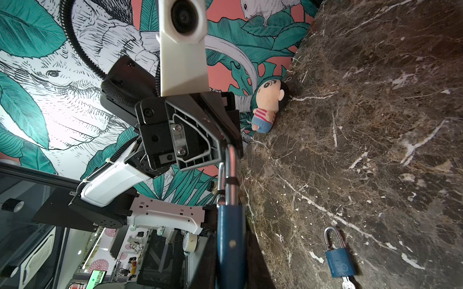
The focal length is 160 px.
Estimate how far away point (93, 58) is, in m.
0.532
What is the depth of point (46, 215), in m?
0.678
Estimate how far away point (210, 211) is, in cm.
49.8
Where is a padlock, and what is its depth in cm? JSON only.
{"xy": [338, 258], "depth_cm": 26.3}
